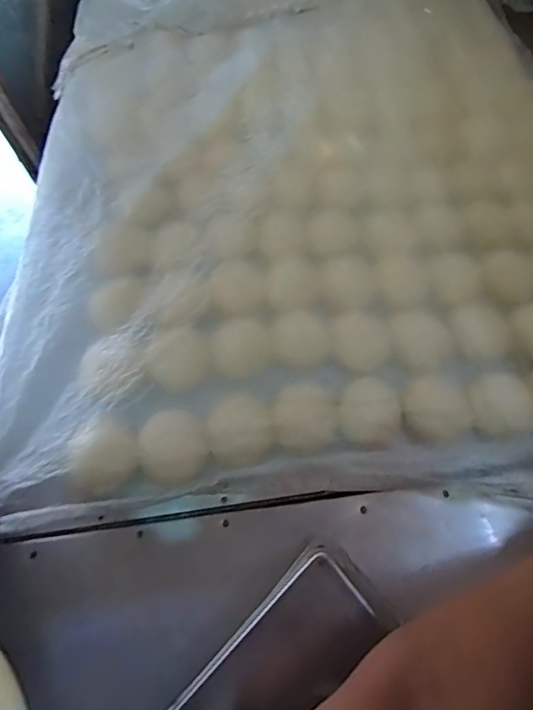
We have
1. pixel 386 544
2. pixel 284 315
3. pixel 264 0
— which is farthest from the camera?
pixel 264 0

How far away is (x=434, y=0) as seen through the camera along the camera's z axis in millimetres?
833

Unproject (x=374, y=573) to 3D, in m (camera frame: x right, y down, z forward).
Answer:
(0.132, 0.243, 0.573)

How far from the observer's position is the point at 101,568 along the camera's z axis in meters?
0.605

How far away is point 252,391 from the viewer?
612mm

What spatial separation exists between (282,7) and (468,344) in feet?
2.929

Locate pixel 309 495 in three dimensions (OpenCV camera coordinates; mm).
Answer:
(60, 163, 601)

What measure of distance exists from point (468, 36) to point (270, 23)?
0.446 m

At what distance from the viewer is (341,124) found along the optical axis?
72.3 centimetres

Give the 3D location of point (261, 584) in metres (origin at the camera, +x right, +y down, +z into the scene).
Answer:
(0.001, 0.249, 0.578)

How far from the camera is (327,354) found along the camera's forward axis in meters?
0.630

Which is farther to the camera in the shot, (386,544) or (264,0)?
(264,0)

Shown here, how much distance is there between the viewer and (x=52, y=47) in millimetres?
1567

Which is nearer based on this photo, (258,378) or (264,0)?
(258,378)

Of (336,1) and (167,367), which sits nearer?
(167,367)

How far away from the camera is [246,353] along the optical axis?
2.045 ft

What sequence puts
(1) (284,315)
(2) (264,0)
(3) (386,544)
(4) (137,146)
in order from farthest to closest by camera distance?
(2) (264,0) > (4) (137,146) > (1) (284,315) > (3) (386,544)

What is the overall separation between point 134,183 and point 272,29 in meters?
0.527

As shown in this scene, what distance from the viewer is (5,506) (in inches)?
23.95

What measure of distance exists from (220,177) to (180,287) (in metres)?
0.209

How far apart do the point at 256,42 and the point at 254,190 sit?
0.448 metres

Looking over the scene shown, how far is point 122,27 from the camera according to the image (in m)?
0.945

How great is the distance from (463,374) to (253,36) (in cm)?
85.1
